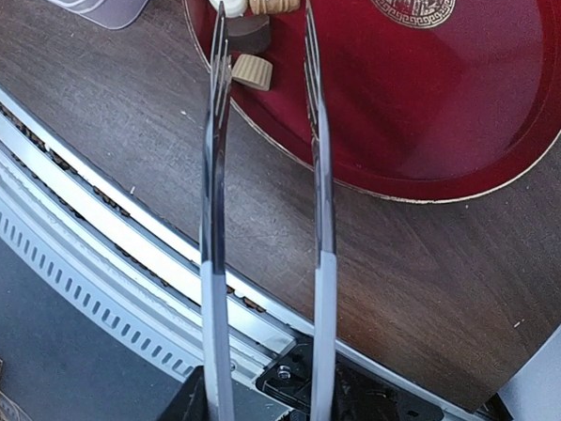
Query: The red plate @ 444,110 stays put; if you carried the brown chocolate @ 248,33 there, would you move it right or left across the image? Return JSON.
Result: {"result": "right"}
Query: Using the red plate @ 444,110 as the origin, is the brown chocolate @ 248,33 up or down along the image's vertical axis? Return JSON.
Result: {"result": "up"}
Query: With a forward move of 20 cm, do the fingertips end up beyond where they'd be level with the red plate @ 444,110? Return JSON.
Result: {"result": true}
